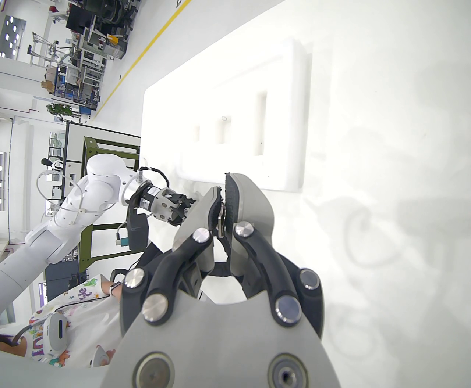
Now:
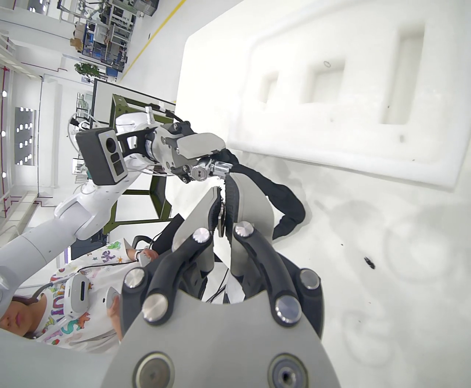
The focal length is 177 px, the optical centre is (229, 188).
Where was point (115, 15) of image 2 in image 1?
[86, 58]
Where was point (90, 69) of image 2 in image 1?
[62, 109]
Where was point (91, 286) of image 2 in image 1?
[69, 324]
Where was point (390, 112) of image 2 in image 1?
[259, 147]
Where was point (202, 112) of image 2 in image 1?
[160, 150]
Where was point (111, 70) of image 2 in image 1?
[84, 108]
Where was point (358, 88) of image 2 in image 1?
[242, 133]
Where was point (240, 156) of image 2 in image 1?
[189, 184]
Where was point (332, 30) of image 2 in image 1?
[226, 95]
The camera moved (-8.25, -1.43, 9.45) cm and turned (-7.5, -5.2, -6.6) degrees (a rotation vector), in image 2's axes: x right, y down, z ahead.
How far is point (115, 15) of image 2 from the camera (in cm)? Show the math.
Same point in image 1: (86, 58)
Lens distortion: too large to triangulate
Depth ≈ 398.4 cm
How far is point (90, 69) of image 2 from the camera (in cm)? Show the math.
Same point in image 1: (62, 109)
Lens distortion: too large to triangulate
Depth ≈ 482.4 cm
